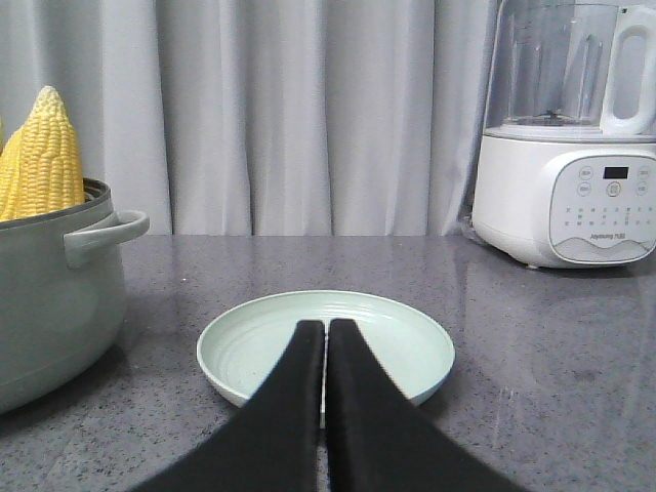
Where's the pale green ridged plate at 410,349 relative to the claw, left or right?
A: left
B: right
B

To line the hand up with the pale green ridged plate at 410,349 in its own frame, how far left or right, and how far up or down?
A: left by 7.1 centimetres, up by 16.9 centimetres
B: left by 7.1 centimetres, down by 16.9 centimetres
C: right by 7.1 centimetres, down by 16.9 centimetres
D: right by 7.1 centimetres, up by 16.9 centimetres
C

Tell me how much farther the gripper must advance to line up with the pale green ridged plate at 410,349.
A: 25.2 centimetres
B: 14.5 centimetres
A

